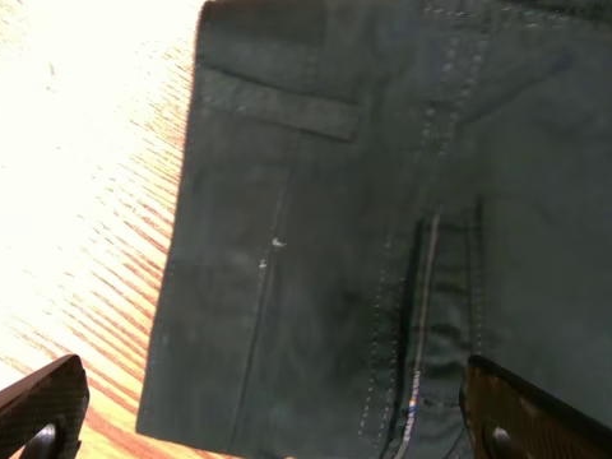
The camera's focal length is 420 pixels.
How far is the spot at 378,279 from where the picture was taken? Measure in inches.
7.4 inches

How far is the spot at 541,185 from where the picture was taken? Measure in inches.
7.1 inches

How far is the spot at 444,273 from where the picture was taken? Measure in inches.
7.5 inches

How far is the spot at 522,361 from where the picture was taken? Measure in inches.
8.1 inches

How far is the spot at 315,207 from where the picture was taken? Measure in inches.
7.0 inches

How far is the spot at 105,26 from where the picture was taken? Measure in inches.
5.8 inches

